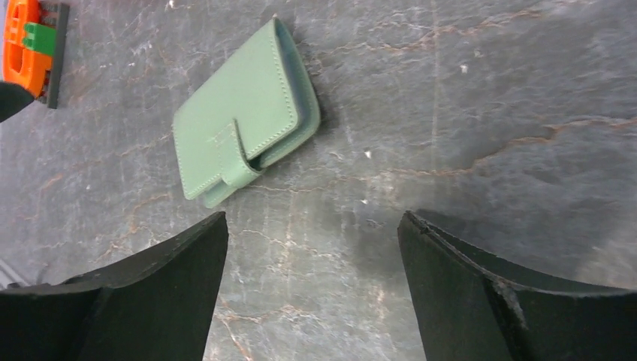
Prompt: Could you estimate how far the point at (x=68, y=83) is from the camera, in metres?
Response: 0.388 m

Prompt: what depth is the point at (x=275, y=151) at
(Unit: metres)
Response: 0.182 m

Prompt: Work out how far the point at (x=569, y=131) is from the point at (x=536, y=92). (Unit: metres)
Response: 0.019 m

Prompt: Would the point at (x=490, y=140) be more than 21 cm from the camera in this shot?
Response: nope

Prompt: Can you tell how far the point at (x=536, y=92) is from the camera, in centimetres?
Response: 12.4 cm

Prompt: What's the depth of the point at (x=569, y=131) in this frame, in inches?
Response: 4.7 in

